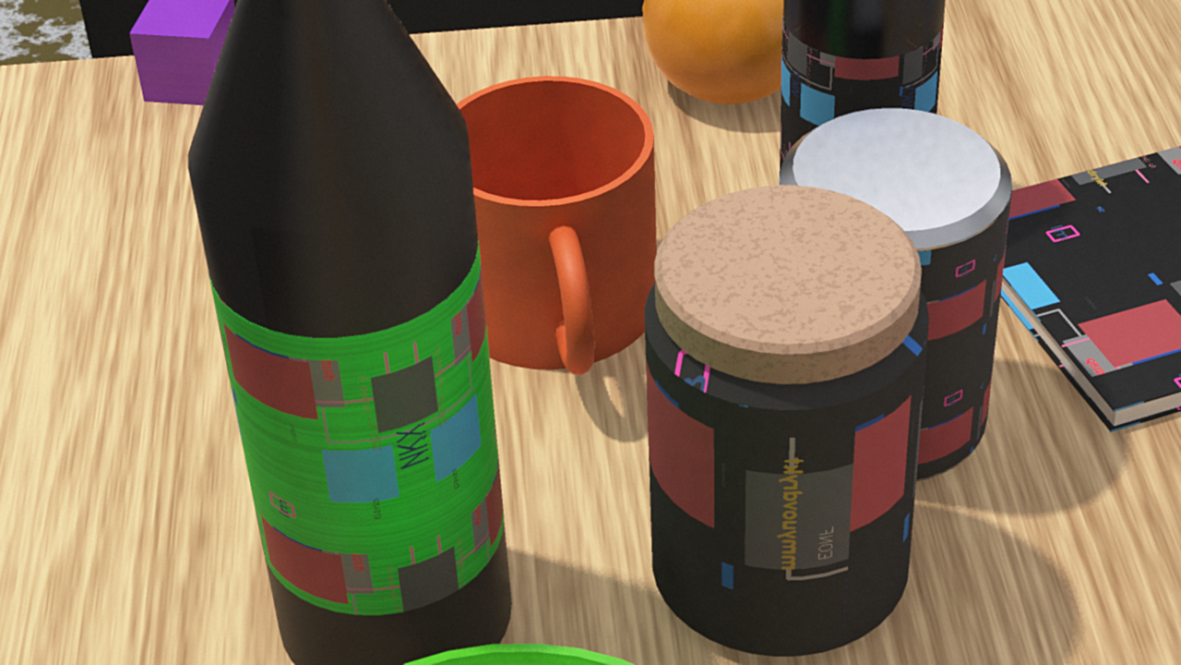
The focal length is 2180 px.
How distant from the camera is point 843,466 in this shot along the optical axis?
0.631 m

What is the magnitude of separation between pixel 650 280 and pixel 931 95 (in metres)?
0.123

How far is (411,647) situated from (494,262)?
16.0cm

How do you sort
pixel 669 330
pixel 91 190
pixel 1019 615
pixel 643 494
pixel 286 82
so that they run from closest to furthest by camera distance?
pixel 286 82 < pixel 669 330 < pixel 1019 615 < pixel 643 494 < pixel 91 190

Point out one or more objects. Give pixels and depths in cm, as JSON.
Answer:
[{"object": "jar", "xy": [784, 417], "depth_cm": 61.5}, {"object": "mug", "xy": [566, 235], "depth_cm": 74.8}]

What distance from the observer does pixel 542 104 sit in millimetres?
813

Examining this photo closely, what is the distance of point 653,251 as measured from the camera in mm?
800

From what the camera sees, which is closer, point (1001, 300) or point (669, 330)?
point (669, 330)

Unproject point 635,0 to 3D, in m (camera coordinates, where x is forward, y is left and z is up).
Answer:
(1.322, -0.027, 0.201)

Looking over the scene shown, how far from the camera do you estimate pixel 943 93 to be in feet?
3.020

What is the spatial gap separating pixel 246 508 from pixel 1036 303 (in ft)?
0.966

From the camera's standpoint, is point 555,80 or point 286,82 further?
point 555,80

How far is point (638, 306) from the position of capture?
0.800m

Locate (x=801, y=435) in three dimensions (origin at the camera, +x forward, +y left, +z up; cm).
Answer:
(62.0, -6.0, -2.9)

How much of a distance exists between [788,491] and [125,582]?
0.234 m

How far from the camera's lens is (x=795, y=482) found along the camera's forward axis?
0.632 metres

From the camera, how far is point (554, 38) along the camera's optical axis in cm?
96.5

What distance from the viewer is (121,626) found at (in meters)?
0.710
